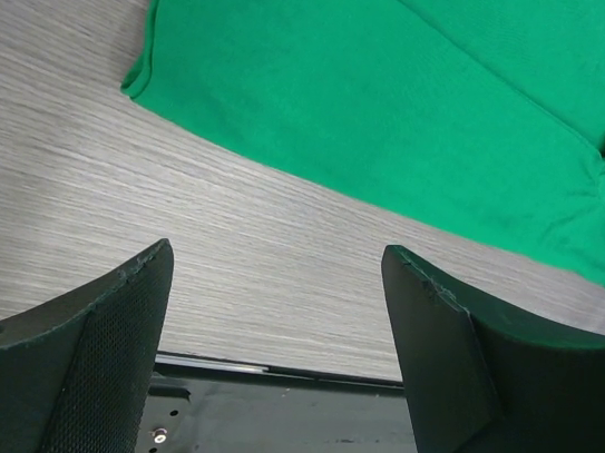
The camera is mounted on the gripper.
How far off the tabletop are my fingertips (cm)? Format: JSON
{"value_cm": 11.7}
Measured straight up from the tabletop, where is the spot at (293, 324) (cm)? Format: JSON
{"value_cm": 0.0}
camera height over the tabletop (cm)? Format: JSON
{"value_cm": 23.4}
